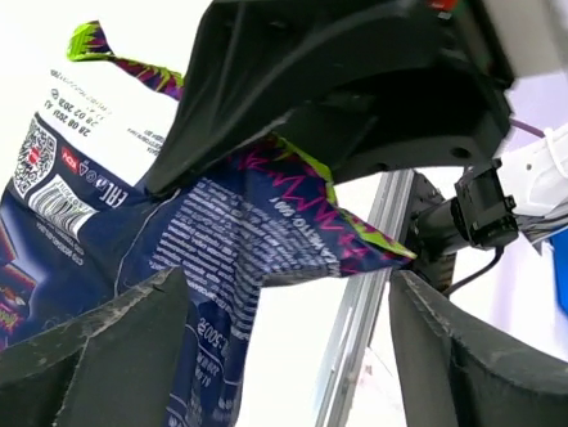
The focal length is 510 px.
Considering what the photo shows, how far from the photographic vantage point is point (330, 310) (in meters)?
0.476

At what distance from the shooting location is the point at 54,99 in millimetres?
206

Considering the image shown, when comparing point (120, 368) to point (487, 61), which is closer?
point (120, 368)

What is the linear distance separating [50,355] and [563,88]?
2.730ft

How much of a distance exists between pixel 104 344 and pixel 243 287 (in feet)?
0.254

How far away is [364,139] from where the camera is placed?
189mm

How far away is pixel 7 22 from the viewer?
37.0cm

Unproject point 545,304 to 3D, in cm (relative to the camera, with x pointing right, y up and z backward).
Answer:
(43.9, -15.2, -82.3)

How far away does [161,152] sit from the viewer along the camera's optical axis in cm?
18.5

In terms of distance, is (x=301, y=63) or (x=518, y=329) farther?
(x=518, y=329)

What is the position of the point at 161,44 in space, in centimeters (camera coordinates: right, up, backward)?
(-11.1, 15.3, -46.4)

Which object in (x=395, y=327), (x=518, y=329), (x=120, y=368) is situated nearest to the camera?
(x=120, y=368)

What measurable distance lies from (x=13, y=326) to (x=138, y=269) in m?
0.080

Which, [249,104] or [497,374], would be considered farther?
[249,104]

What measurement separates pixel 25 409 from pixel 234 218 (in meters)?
0.110

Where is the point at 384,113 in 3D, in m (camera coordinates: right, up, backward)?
(0.037, 0.036, -0.184)

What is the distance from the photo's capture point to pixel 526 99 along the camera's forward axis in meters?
0.772

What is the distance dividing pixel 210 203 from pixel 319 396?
303mm

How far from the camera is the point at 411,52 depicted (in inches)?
5.58

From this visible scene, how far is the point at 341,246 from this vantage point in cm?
16.8

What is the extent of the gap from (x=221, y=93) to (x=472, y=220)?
43.5 cm

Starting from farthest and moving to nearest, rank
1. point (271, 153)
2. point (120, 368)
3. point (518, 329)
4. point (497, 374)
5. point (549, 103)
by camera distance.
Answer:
point (549, 103) > point (518, 329) > point (271, 153) > point (120, 368) > point (497, 374)

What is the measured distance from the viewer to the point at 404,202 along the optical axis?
627 mm
